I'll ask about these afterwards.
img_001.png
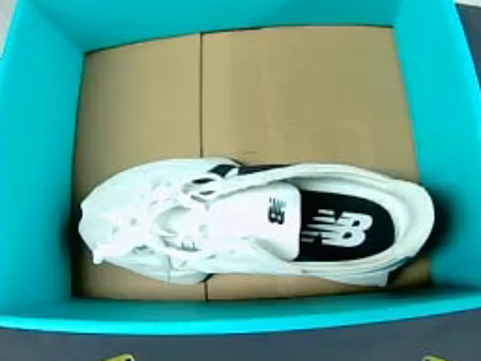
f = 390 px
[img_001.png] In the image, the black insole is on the right.
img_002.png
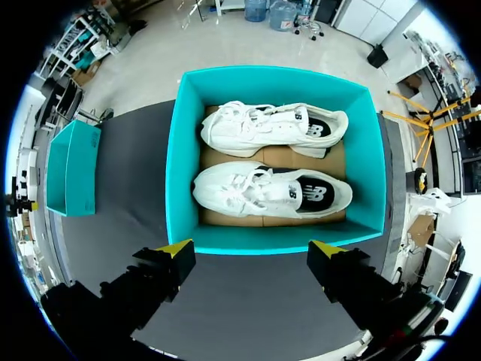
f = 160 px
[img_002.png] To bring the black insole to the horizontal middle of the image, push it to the left.
